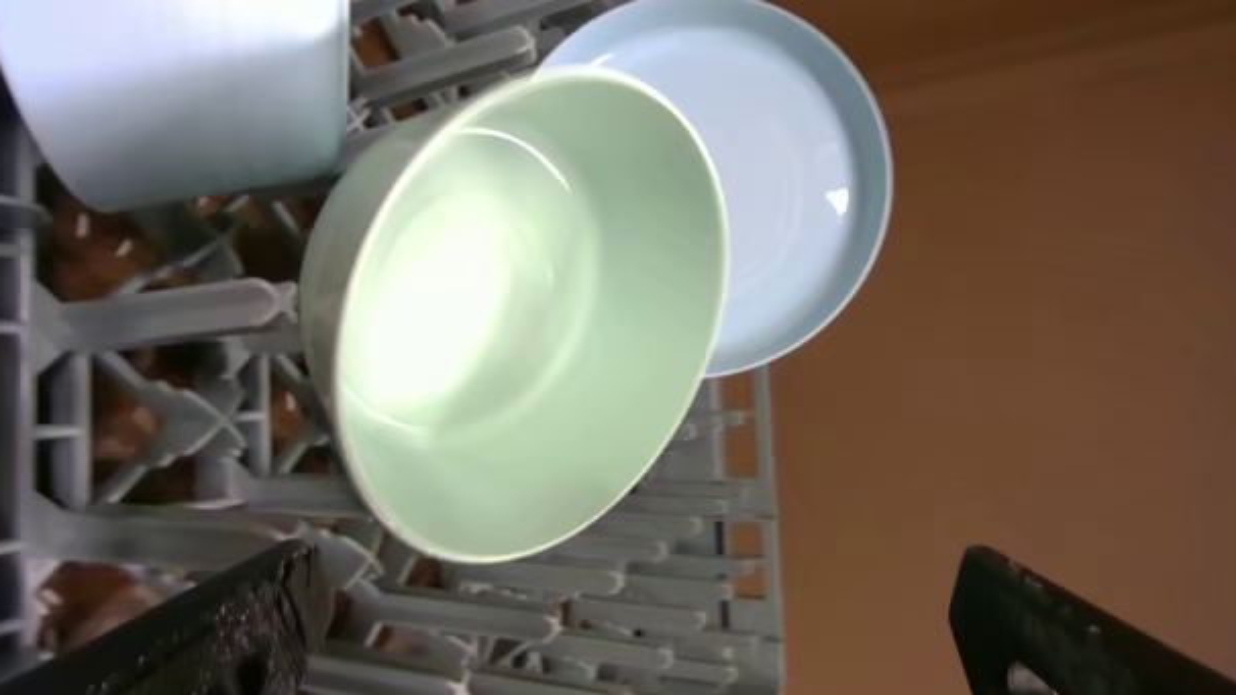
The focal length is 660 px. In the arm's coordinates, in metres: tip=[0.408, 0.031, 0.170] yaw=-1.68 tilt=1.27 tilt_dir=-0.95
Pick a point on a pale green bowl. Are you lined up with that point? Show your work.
Pale green bowl: at (584, 296)
Spot straight below the gripper: (8, 543)
Gap right in the picture ≈ 0.092 m
Gap up in the picture ≈ 0.077 m
Picture right, in the arm's axes = (cos(yaw), sin(yaw)) = (cos(-1.68), sin(-1.68)) = (-0.109, -0.994)
Picture up, in the arm's axes = (-sin(yaw), cos(yaw)) = (0.994, -0.109)
Move = gap right × picture right + gap up × picture up = 0.092 × (-0.109, -0.994) + 0.077 × (0.994, -0.109) = (0.067, -0.100) m
Goal = tip + move = (0.408, 0.031) + (0.067, -0.100) = (0.475, -0.069) m
Length of the move = √(0.067² + (-0.100)²) = 0.120 m
Lined up (within 0.02 m)? 0.120 ≥ 0.02, so no
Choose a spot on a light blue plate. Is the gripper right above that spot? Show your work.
Light blue plate: at (765, 86)
Spot straight below the gripper: (8, 543)
Gap right in the picture ≈ 0.198 m
Gap up in the picture ≈ 0.215 m
Picture right, in the arm's axes = (cos(yaw), sin(yaw)) = (cos(-1.68), sin(-1.68)) = (-0.109, -0.994)
Picture up, in the arm's axes = (-sin(yaw), cos(yaw)) = (0.994, -0.109)
Move = gap right × picture right + gap up × picture up = 0.198 × (-0.109, -0.994) + 0.215 × (0.994, -0.109) = (0.192, -0.220) m
Goal = tip + move = (0.408, 0.031) + (0.192, -0.220) = (0.600, -0.189) m
Length of the move = √(0.192² + (-0.220)²) = 0.292 m
Lined up (within 0.02 m)? 0.292 ≥ 0.02, so no
